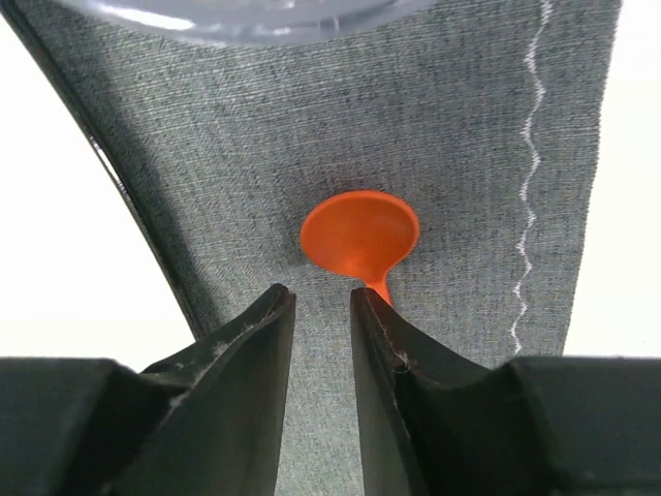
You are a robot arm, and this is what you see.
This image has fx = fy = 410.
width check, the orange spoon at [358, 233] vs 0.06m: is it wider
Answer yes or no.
No
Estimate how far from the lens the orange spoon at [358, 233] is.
Its depth is about 6in.
